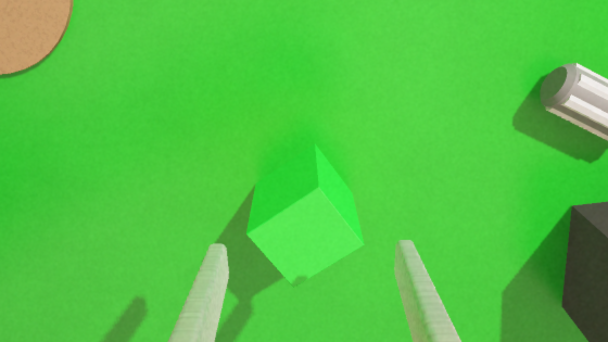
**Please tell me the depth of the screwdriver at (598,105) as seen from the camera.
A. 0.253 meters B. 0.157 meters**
A.

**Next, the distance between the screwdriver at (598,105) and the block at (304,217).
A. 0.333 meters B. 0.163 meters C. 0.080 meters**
B.

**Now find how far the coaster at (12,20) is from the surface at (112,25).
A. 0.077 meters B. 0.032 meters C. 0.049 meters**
C.

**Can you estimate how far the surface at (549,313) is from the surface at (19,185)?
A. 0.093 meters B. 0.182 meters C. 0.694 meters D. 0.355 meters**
D.

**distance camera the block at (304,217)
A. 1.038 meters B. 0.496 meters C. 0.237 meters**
C.

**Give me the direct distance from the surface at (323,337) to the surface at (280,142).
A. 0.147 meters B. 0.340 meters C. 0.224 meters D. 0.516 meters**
A.

